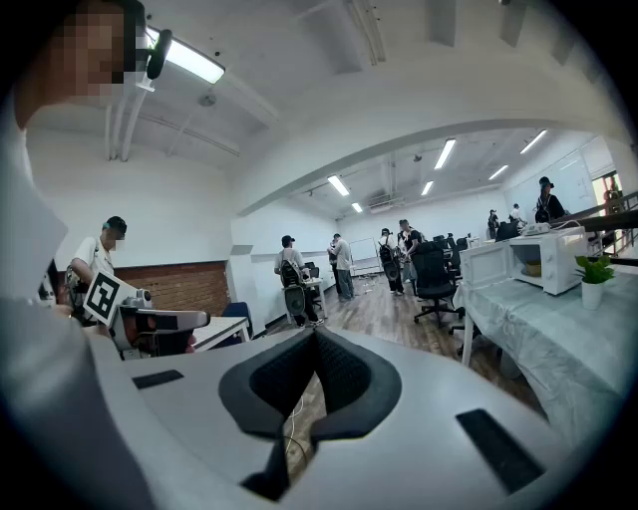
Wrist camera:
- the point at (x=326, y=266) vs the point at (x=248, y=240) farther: point at (x=326, y=266)
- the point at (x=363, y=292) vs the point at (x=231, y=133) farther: point at (x=363, y=292)
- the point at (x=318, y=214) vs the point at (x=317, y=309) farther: point at (x=318, y=214)
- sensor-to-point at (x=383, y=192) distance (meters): 5.67
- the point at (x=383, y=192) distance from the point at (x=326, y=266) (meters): 3.78
